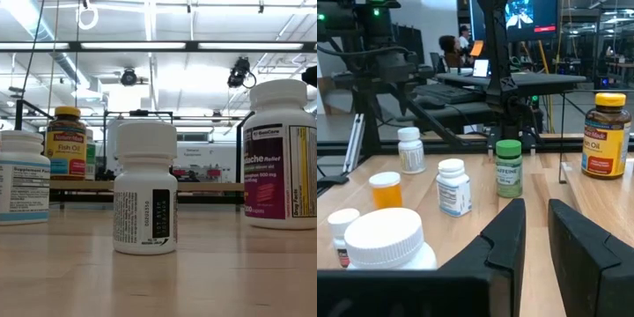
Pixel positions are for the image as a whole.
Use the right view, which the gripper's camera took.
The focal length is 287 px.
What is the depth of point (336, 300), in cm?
3.6
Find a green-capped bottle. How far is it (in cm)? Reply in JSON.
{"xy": [507, 167], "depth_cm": 49.5}
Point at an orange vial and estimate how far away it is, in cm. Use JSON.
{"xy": [386, 190], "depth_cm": 42.7}
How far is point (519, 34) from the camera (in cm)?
119.5
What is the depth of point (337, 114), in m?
4.45
